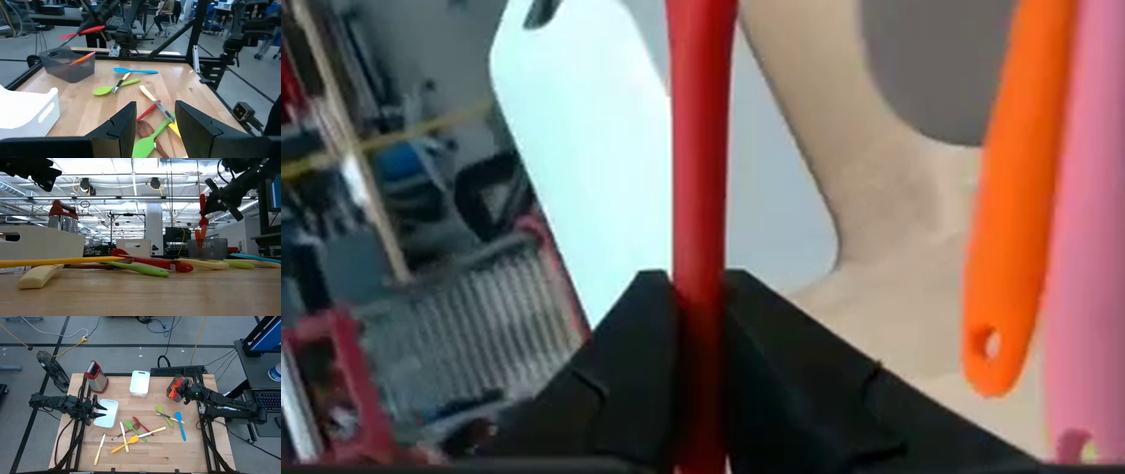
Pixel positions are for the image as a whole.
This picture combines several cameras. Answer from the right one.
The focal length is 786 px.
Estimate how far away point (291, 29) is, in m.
2.613
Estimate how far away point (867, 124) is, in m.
0.320
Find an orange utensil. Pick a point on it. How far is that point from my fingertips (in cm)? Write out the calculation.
Where the fingertips would meet: pixel (688, 305), depth: about 10.9 cm
Orange utensil: pixel (1043, 44), depth: about 15.5 cm
Ahead = object depth - fingertip depth = 15.5 - 10.9 = 4.6 cm
Right of the fingertips: about 7.5 cm
Down from the fingertips: about -4.4 cm
Straight-line distance = sqrt(ahead^2 + right^2 + down^2) = sqrt(4.6^2 + 7.5^2 + (-4.4)^2) = 9.8 cm
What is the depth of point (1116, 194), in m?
0.142
